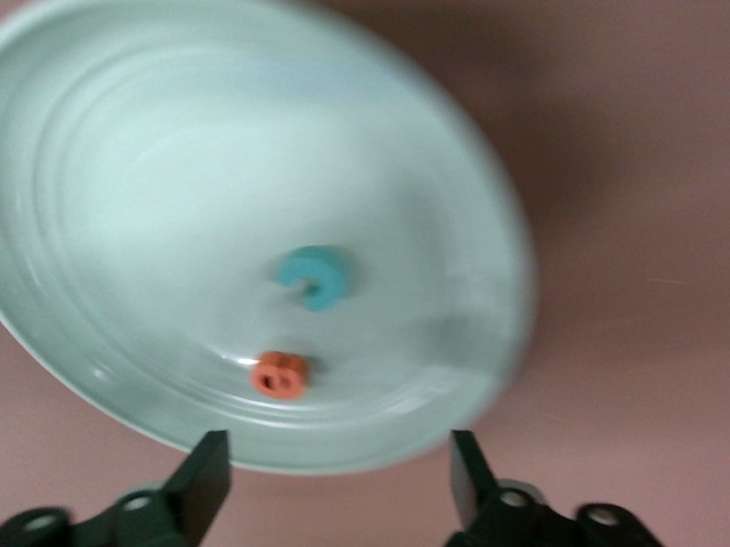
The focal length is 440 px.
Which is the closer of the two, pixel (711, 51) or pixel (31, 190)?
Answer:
That would be pixel (711, 51).
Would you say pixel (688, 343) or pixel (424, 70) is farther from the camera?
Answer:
Pixel (688, 343) is further.
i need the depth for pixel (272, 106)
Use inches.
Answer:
Its depth is about 5.3 inches.
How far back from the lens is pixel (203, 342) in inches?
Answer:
That's 7.7 inches.
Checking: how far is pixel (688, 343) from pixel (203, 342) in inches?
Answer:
I'd say 7.9 inches.
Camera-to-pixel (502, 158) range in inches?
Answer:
5.5 inches from the camera.
